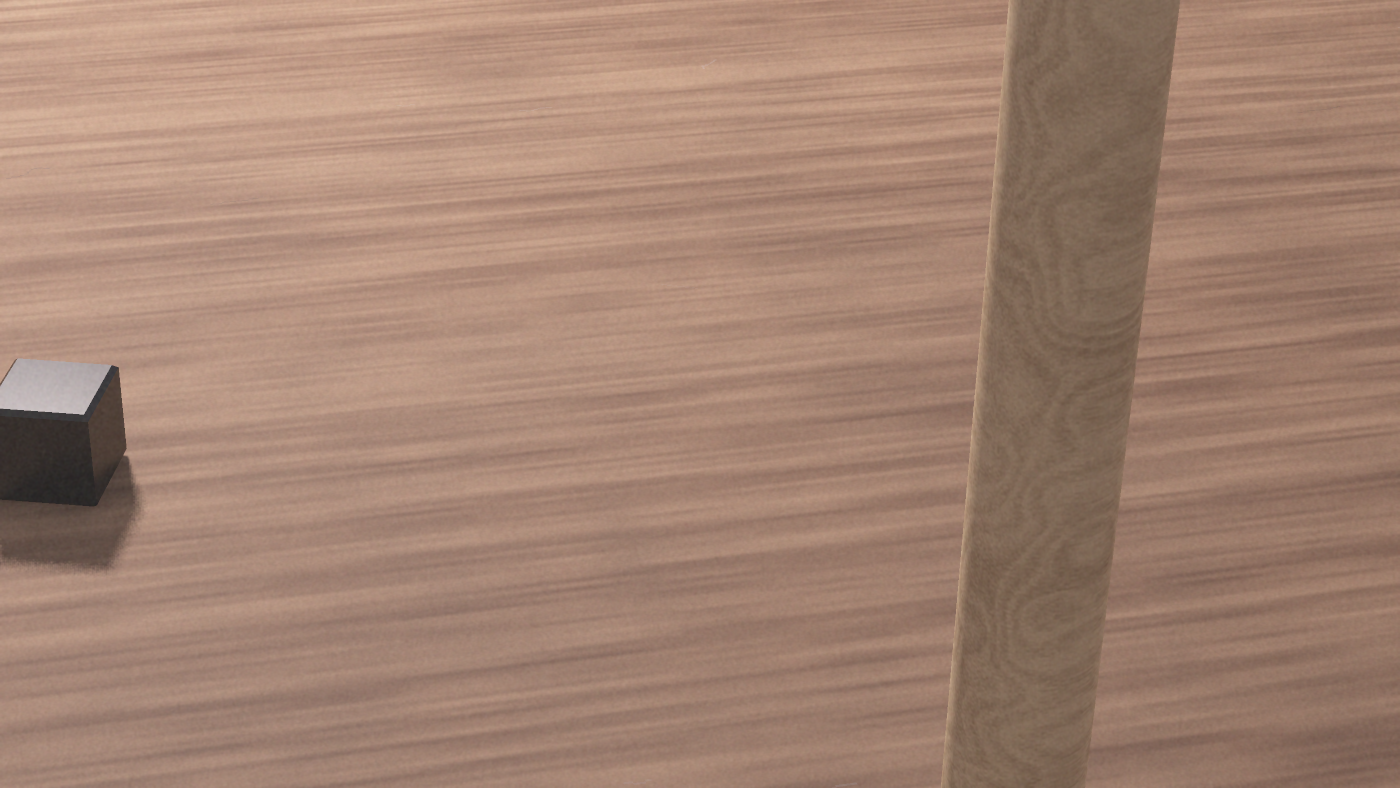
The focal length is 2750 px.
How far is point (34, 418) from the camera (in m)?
0.69
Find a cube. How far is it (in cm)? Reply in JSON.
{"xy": [59, 431], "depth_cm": 68.7}
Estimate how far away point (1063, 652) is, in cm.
42.4
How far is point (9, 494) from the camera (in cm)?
69.8
